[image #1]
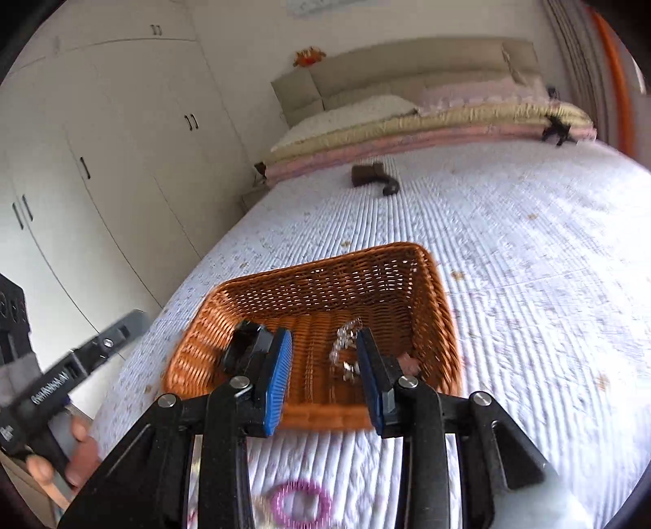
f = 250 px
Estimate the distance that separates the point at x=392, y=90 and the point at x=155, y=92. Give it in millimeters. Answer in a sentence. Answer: That's roughly 1478 millimetres.
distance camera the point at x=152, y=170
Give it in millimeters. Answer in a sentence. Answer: I'd say 1068 millimetres.
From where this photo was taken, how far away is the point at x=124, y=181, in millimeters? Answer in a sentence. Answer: It's roughly 903 millimetres from the lens.
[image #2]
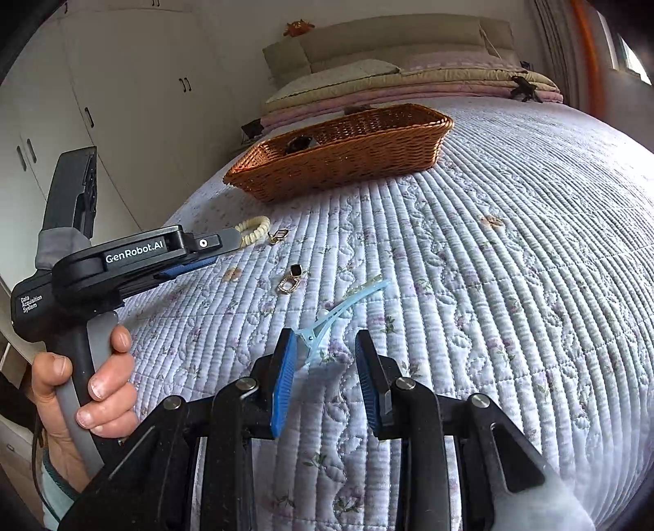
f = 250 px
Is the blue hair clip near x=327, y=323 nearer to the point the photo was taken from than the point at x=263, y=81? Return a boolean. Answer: true
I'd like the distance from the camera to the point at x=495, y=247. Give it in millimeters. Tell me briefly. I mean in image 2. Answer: Maybe 154 millimetres.
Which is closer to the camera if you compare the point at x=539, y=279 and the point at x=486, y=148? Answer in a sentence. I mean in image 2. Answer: The point at x=539, y=279 is closest.
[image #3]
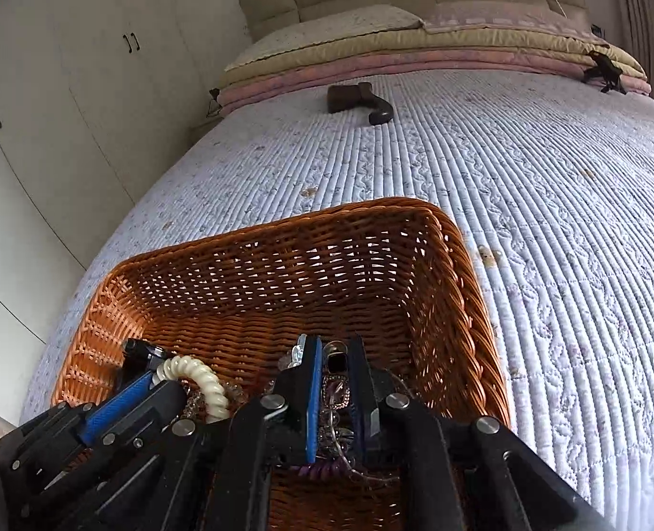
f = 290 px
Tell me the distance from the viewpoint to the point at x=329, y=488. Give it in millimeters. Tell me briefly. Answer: About 116 millimetres.
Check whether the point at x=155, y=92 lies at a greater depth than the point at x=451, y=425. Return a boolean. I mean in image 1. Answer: true
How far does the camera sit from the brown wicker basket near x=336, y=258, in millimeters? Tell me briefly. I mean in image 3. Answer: Roughly 183 millimetres.
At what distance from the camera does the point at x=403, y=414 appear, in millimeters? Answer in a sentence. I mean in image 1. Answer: It's about 68 millimetres away.
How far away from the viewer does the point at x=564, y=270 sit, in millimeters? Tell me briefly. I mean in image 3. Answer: Close to 170 millimetres.
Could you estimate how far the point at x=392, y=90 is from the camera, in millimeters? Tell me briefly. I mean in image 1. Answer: 1177 millimetres from the camera.
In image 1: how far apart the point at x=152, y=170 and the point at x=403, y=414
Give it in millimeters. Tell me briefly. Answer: Best guess: 1528 millimetres.
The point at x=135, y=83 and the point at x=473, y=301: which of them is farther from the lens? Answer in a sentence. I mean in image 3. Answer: It's the point at x=135, y=83.
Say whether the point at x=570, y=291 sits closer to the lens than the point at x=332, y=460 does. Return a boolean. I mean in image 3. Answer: false
